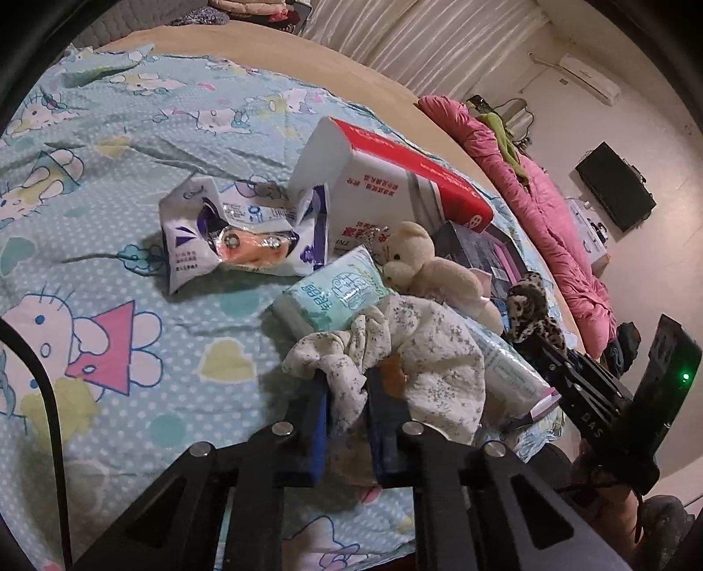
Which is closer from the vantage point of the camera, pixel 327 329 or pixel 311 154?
pixel 327 329

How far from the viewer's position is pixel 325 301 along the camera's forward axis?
140 millimetres

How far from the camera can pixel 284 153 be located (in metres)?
0.242

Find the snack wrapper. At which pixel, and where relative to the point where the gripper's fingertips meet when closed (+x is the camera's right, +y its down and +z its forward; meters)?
[246,237], offset (-0.052, -0.070, -0.002)

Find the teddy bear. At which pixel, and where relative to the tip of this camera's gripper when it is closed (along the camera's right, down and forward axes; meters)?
(426, 272), offset (0.051, -0.057, 0.040)

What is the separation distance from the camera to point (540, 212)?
78.6 centimetres

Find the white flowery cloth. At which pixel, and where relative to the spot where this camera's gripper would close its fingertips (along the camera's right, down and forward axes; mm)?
(422,347), offset (34, -16, -10)

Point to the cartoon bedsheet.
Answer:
[110, 246]

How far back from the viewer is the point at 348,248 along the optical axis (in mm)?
210

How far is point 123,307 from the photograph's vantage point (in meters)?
0.100

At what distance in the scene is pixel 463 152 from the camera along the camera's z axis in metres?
0.853

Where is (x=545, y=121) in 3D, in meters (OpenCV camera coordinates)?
(2.140, -2.030, 1.801)

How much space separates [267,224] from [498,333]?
161mm

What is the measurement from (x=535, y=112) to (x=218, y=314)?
357.2 cm

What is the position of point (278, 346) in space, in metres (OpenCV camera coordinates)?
(-0.039, 0.022, 0.145)

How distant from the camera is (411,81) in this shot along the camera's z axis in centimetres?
206.6

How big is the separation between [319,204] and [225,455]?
146 mm

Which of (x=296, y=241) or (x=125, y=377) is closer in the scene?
(x=125, y=377)

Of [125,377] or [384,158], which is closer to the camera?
[125,377]

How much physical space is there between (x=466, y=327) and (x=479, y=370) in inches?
0.89

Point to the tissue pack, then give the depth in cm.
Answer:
[338, 299], 14.4 cm

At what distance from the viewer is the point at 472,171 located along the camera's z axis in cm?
73.8
